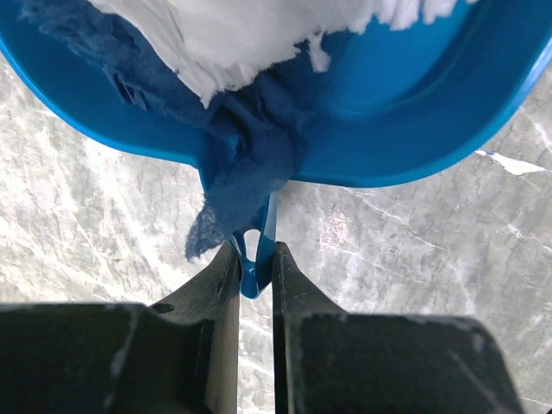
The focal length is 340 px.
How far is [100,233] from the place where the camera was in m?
0.18

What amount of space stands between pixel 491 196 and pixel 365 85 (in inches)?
4.36

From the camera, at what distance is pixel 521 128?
0.15m

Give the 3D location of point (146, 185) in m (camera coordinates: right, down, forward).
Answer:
(-0.064, -0.012, 0.168)

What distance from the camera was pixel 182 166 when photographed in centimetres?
16.3

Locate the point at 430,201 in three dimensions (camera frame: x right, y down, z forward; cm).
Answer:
(7.6, -0.4, 16.4)

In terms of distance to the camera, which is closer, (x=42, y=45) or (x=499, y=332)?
(x=42, y=45)

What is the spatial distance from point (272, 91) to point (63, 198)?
0.471ft

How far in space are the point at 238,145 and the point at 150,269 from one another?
4.98 inches

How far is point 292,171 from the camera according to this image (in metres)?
0.09

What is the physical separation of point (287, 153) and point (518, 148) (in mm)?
124

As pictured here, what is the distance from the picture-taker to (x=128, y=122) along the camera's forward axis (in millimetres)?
94

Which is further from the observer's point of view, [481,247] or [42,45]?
[481,247]

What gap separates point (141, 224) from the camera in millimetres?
178

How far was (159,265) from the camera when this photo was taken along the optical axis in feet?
0.62

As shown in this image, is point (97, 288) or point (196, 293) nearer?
point (196, 293)

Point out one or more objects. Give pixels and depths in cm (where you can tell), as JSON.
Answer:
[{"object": "dark blue scrap", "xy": [246, 172], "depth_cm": 9.3}, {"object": "table", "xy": [95, 215], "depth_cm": 17.7}, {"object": "dustpan", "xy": [414, 112], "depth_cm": 8.6}, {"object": "white scrap", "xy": [259, 34]}]

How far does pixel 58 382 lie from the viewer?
0.03m
